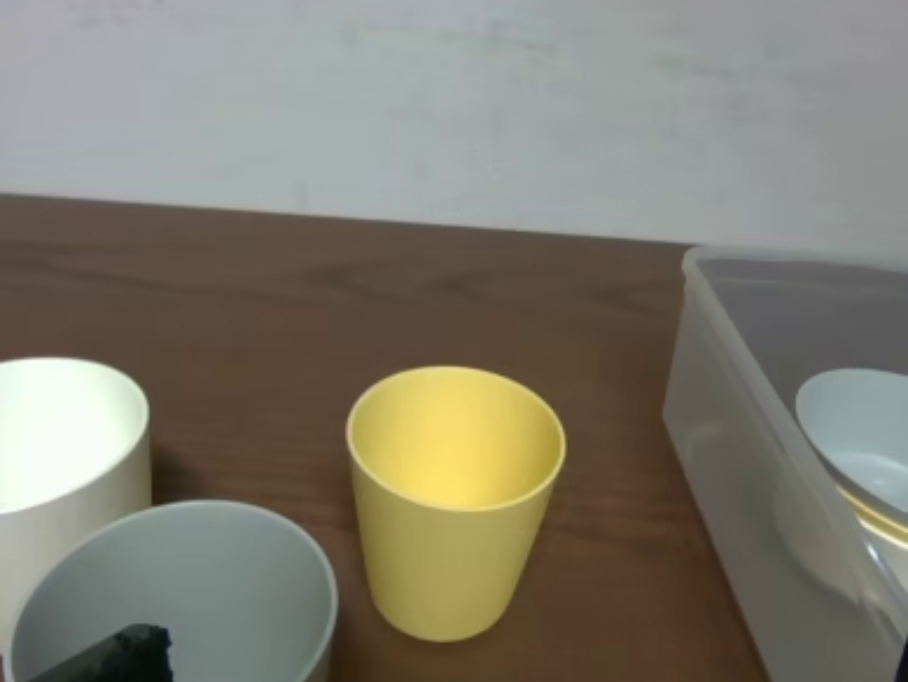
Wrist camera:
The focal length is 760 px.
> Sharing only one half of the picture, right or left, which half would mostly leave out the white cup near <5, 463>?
right
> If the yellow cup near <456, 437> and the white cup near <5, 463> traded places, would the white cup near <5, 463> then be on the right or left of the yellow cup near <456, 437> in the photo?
right
